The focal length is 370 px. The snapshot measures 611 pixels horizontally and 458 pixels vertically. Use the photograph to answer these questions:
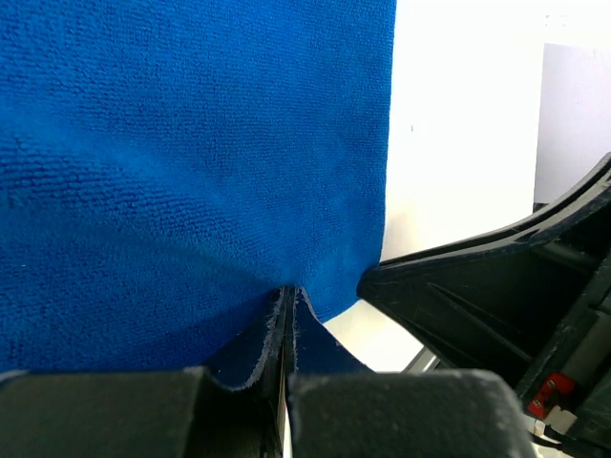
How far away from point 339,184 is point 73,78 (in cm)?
10.4

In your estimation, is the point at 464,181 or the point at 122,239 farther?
the point at 464,181

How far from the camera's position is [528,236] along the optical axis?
140mm

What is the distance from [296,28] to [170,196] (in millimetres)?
76

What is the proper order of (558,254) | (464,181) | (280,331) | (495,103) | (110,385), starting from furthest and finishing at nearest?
(495,103), (464,181), (558,254), (280,331), (110,385)

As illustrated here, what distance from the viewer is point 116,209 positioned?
0.283 feet

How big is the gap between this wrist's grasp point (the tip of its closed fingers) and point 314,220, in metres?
0.031

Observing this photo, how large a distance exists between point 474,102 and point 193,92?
0.254m

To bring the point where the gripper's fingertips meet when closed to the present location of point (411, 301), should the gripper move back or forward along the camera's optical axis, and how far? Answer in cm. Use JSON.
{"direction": "forward", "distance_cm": 2.0}

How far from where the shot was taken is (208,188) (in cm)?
11.1

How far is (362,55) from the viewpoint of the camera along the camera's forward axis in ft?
0.506

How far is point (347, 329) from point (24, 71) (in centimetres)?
17.6

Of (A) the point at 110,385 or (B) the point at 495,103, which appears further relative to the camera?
(B) the point at 495,103

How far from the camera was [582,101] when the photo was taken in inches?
18.06

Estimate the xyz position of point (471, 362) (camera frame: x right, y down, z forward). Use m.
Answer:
(0.067, 0.055, 0.155)

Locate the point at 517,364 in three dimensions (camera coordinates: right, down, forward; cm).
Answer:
(8.1, 5.2, 14.5)

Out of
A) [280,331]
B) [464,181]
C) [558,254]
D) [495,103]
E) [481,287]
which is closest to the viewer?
[280,331]

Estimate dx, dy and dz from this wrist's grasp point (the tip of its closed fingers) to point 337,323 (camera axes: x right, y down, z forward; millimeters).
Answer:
(22, 24, 49)

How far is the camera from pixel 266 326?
3.97 inches

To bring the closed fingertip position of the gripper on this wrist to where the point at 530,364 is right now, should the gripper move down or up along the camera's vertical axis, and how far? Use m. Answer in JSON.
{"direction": "down", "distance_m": 0.025}

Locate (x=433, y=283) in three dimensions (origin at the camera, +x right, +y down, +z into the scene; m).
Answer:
(0.053, 0.022, 0.161)

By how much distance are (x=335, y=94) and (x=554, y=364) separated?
0.129 metres

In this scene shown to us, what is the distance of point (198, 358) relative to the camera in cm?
12.1

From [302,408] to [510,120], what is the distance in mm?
406

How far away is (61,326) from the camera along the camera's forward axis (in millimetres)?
88

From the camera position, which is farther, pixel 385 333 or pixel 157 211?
pixel 385 333

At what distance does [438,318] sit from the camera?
0.162m
